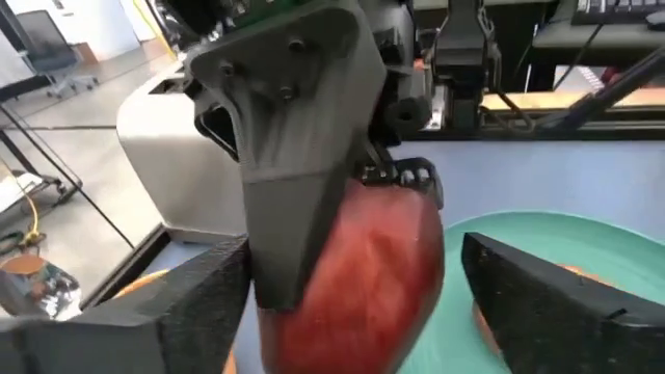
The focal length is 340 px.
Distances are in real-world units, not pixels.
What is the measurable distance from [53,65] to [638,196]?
5810mm

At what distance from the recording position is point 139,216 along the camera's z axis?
2018 mm

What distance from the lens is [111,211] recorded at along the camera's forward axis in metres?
2.109

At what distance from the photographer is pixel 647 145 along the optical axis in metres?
0.453

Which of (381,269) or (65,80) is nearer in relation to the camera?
(381,269)

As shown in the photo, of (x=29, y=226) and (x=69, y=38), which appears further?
(x=69, y=38)

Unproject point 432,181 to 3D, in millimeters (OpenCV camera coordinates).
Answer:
(56, -5, 192)

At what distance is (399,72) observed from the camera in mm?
148

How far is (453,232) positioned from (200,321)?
11.89 inches

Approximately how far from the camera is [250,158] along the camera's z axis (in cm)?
10.9

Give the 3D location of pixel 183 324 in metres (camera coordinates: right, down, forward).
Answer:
(-0.029, 0.025, 0.063)

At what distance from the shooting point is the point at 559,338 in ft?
0.227

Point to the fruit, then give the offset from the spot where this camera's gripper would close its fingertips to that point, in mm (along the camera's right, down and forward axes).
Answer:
(357, 275), offset (-4, 4, -18)

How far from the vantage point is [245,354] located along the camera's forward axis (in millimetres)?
302

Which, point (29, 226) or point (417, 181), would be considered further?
point (29, 226)

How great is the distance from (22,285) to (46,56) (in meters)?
5.598

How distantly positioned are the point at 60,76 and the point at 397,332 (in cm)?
599.4

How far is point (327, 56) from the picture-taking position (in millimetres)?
101
